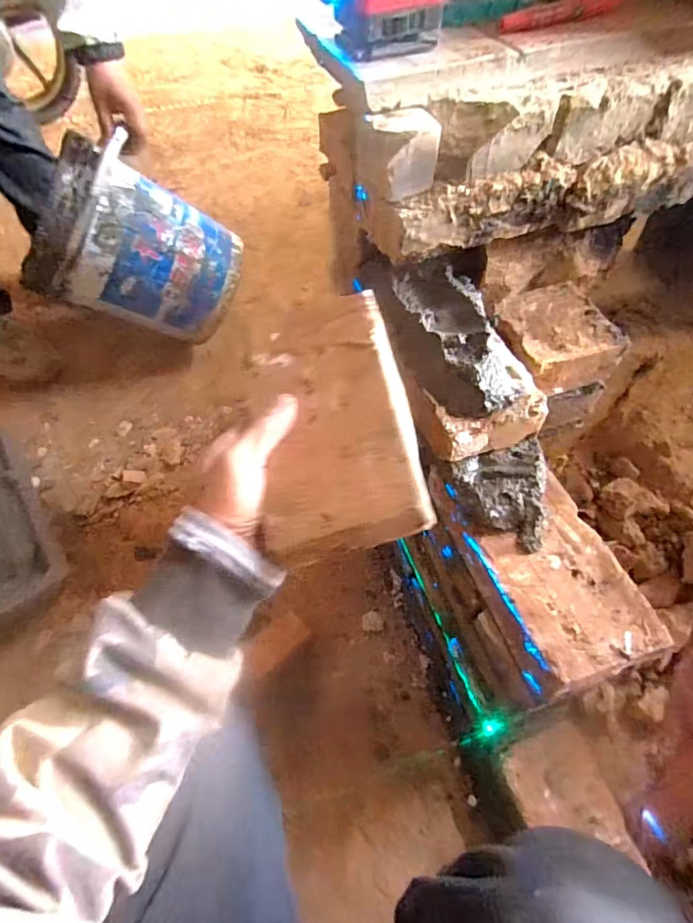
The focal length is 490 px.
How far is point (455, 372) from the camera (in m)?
0.468
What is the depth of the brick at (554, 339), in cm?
53.6
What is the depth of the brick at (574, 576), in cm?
46.5
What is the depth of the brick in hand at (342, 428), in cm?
36.5
